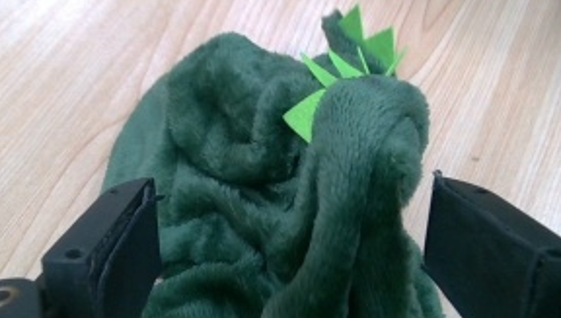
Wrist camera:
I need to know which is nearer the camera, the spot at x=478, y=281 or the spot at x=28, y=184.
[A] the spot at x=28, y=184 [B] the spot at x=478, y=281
[B] the spot at x=478, y=281
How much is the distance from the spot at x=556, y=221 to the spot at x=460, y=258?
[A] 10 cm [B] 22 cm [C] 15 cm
[C] 15 cm
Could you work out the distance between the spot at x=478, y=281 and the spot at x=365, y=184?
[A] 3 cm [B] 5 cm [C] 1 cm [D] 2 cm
[A] 3 cm
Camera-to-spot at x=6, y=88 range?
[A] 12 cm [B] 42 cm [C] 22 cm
[C] 22 cm
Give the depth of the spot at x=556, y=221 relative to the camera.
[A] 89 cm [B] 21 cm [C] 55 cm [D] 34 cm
[B] 21 cm
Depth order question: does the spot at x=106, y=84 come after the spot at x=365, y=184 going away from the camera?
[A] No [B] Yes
[B] Yes
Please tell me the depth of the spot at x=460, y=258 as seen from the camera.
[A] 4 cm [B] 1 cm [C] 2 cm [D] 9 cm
[D] 9 cm
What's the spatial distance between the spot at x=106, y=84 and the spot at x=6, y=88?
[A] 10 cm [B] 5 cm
[B] 5 cm
